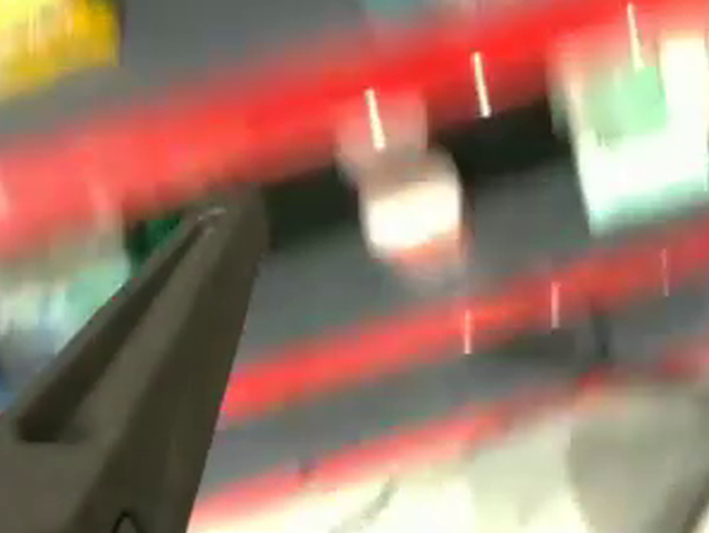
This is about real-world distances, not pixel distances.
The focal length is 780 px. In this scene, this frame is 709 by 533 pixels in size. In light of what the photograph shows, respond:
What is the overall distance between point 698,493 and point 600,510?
137 mm

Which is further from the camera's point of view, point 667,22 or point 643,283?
point 643,283

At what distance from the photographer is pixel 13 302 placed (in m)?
0.62

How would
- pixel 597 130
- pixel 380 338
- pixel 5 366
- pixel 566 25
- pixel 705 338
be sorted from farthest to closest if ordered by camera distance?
pixel 705 338, pixel 5 366, pixel 380 338, pixel 597 130, pixel 566 25

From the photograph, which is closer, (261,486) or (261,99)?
(261,99)

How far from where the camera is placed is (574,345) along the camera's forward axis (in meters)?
1.02

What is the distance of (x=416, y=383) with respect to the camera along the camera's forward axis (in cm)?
106.5

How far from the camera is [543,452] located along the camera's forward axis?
1.09m

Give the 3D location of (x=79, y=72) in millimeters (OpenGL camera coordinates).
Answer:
(-120, 87, -381)

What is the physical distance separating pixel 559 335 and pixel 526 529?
28.4 cm

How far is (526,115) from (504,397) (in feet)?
1.40

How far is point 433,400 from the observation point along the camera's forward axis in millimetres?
1052

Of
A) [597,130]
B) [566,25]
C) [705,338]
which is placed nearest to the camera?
[566,25]

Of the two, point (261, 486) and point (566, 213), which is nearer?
point (566, 213)

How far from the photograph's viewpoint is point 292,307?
2.470 feet

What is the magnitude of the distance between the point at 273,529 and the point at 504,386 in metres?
0.42

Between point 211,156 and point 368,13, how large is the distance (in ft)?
0.33

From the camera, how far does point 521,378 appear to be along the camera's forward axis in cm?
102.4

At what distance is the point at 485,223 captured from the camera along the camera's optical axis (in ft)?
2.36

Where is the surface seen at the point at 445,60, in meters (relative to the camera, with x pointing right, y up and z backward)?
(0.040, 0.089, -0.340)

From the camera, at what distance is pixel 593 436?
3.533ft

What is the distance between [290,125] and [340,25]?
51 millimetres

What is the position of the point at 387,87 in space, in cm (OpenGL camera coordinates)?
(1.6, 7.9, -35.1)
